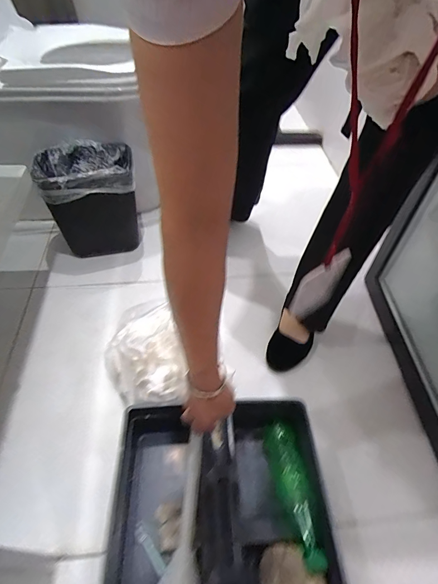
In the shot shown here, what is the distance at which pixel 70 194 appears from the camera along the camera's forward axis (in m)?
0.78

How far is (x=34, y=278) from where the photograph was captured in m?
0.89

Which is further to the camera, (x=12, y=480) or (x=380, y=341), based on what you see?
(x=380, y=341)

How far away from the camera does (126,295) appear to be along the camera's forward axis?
2.959ft

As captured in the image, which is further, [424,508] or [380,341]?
[380,341]

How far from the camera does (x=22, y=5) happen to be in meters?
1.02

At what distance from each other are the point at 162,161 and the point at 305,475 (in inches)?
20.34

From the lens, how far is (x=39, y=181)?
0.78m

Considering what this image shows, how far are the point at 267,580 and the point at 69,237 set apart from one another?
0.80m

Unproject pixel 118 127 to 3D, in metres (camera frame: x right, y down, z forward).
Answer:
(-0.257, -0.423, 0.883)

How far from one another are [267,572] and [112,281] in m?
0.70

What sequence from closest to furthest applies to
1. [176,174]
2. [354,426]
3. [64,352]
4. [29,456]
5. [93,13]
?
[176,174] → [29,456] → [354,426] → [64,352] → [93,13]

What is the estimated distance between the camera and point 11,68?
84.9 centimetres

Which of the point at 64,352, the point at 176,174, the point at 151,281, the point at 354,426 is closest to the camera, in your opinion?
the point at 176,174

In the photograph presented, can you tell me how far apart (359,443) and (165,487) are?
383 mm

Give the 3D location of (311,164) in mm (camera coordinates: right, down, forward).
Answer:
(370, -512, 1375)

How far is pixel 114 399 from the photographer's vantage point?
0.73m

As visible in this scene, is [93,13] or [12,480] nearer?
[12,480]

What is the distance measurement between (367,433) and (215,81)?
0.70 m

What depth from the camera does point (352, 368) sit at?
0.78 metres

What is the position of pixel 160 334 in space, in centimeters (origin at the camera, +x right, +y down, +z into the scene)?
(-10.2, 7.3, 59.6)

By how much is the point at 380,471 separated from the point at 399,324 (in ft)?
1.04

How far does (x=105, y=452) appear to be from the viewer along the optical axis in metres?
0.65
